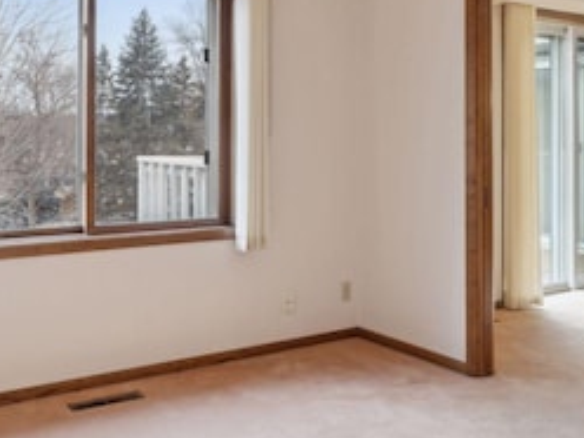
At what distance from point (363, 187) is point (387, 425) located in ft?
5.34

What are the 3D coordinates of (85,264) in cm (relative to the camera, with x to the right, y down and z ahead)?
(-101, 22, 346)

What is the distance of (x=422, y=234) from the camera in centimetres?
418

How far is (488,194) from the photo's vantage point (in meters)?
3.89

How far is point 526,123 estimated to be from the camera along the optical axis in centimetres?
530

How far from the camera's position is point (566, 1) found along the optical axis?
5.54m

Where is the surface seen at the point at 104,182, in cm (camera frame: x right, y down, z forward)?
(-95, -19, 357)

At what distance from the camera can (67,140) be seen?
11.2ft

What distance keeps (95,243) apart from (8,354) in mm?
633

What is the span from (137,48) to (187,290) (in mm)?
1296

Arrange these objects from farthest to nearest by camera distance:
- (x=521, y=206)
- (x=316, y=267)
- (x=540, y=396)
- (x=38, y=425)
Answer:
(x=521, y=206) → (x=316, y=267) → (x=540, y=396) → (x=38, y=425)

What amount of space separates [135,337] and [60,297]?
471mm

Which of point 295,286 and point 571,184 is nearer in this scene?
point 295,286

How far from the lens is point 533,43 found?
17.3 feet

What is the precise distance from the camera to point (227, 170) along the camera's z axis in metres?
4.01

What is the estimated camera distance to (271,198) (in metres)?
4.12

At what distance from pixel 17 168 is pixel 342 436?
6.13 feet

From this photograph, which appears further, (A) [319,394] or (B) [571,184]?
(B) [571,184]

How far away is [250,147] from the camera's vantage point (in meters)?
3.85

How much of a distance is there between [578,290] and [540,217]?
76 centimetres

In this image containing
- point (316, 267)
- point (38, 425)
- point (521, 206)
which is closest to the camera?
point (38, 425)

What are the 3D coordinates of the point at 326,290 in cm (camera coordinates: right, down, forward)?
(18, 41, 443)
